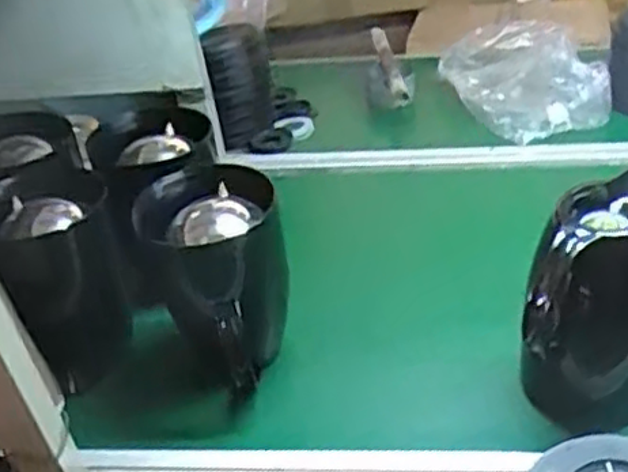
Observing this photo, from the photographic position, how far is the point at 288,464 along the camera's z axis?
69.9cm

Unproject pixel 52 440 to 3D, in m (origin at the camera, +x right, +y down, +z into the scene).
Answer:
(-0.219, 0.173, 0.677)

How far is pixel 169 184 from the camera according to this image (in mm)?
772

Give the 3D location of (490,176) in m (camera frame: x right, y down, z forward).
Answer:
(0.235, -0.078, 1.060)

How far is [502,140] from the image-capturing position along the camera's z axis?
1.134m

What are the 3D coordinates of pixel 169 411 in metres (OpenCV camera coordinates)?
(-0.138, 0.170, 0.770)

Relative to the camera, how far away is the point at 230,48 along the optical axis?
110.7cm

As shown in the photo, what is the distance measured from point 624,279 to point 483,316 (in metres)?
0.178

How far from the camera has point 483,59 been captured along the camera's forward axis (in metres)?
1.303

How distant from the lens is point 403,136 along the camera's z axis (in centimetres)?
126.7

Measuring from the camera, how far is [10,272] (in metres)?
0.786

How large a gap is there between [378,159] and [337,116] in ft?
0.459

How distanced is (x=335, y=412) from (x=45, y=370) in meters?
0.259

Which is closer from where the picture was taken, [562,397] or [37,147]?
[562,397]

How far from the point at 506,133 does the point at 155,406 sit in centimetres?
64.5

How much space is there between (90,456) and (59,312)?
0.591 ft

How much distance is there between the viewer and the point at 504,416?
72.0 cm

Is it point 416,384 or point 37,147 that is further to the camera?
point 37,147

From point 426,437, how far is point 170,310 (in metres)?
0.337

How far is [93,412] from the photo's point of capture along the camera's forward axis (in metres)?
0.795
